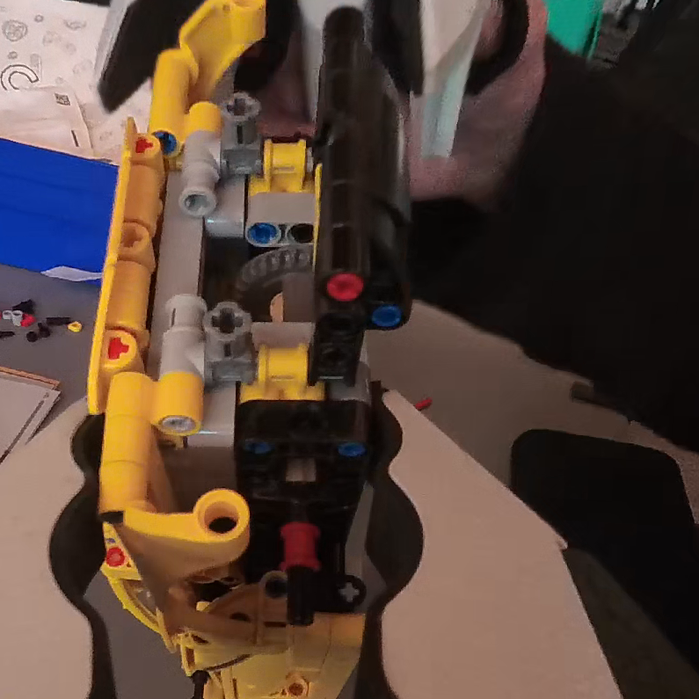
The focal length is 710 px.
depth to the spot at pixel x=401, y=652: 7.5 centimeters
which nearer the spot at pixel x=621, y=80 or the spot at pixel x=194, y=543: the spot at pixel x=194, y=543
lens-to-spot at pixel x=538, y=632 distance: 8.0 centimeters
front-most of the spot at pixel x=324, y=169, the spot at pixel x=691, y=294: the spot at pixel x=324, y=169
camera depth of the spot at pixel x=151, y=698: 27.9 centimeters
